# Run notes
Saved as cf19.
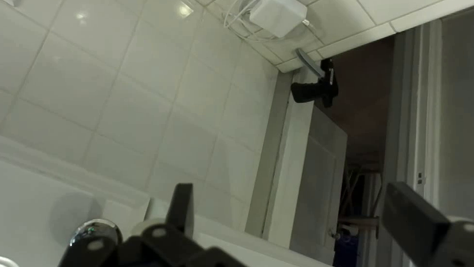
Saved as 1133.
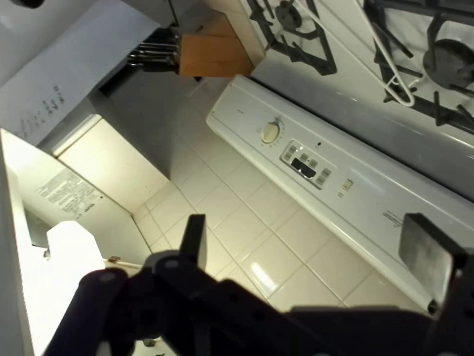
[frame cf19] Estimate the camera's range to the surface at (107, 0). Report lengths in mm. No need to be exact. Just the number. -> 581
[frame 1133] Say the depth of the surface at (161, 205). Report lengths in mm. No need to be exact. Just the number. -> 1041
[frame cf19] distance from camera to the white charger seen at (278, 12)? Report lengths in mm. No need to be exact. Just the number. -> 655
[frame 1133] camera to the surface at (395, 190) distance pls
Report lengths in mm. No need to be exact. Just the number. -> 622
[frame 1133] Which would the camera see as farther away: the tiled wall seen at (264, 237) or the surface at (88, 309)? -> tiled wall seen at (264, 237)
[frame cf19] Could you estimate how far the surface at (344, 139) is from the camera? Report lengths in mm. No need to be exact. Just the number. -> 2993
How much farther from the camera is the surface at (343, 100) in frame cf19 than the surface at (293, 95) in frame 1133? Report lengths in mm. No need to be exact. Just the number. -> 1726
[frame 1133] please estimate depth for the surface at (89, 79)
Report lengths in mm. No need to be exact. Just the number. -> 981
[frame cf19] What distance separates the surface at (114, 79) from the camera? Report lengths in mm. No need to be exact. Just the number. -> 568
